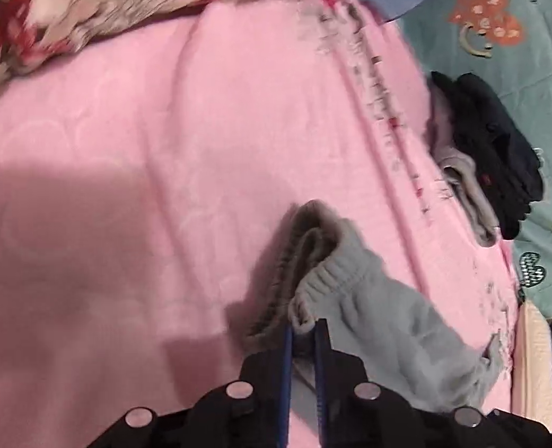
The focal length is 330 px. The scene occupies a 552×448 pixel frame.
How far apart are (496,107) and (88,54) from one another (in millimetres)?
500

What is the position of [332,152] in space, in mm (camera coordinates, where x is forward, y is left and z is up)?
(256, -45, 58)

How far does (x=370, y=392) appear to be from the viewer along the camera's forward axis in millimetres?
71

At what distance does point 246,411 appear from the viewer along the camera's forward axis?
6.9cm

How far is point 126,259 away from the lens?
0.116m

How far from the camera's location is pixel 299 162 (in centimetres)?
22.1

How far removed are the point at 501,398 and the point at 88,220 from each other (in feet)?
2.535

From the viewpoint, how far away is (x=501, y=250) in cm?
68.9

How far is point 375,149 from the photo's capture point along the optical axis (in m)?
0.307

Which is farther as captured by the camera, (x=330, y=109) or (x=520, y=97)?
(x=520, y=97)

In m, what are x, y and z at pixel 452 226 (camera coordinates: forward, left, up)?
(0.444, -0.267, 0.000)

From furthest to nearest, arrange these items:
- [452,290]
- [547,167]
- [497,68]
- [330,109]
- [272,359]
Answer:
[547,167]
[497,68]
[452,290]
[330,109]
[272,359]

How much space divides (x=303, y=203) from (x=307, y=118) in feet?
0.257

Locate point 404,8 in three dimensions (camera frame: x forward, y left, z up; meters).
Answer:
(0.410, -0.197, 0.353)

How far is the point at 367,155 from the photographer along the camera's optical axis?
0.981 feet

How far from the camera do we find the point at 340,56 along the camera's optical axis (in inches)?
12.40

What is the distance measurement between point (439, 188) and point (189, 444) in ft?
1.491

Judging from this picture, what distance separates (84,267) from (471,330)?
49.3cm

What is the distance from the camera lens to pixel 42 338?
0.081 m

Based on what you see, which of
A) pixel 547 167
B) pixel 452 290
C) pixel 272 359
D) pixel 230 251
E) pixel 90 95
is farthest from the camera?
pixel 547 167

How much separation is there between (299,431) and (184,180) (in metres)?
0.132

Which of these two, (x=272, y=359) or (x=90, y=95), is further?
(x=90, y=95)

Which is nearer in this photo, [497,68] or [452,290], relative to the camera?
[452,290]
